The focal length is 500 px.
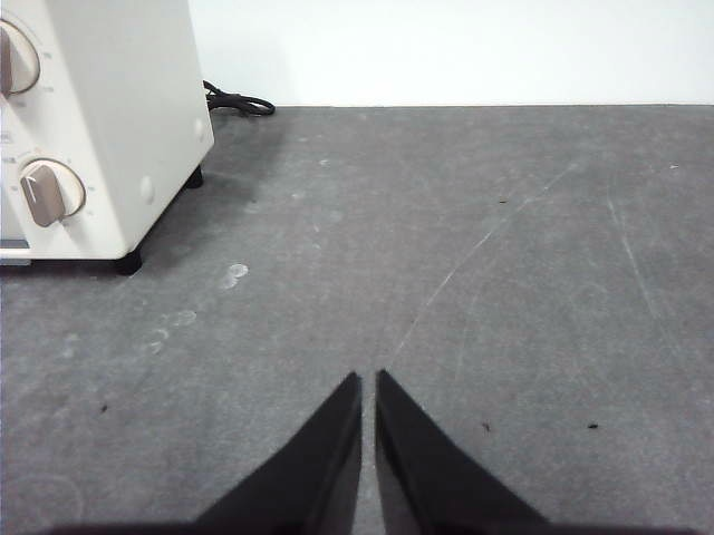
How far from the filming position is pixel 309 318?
32.1 centimetres

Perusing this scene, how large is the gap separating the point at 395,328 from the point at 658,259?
0.695 ft

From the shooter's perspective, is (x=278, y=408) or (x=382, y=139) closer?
(x=278, y=408)

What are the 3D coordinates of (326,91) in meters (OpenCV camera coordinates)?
(-0.054, -0.236, 0.683)

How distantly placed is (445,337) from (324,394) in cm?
8.4

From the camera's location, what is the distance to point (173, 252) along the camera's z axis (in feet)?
1.27

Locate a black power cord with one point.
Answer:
(237, 103)

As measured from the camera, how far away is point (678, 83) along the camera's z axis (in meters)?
0.67

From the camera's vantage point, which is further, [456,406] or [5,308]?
[5,308]

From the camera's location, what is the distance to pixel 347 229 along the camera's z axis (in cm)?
41.6

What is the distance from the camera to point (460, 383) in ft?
0.90

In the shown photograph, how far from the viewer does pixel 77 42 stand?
0.27 metres

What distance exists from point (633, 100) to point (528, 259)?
0.44 m

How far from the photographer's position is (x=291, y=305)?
33.2 centimetres

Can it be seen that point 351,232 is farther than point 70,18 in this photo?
Yes

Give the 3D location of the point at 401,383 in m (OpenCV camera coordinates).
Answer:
(0.019, 0.065, 0.275)

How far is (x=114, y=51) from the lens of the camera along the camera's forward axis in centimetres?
30.5

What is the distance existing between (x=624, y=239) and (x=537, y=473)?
0.24 m
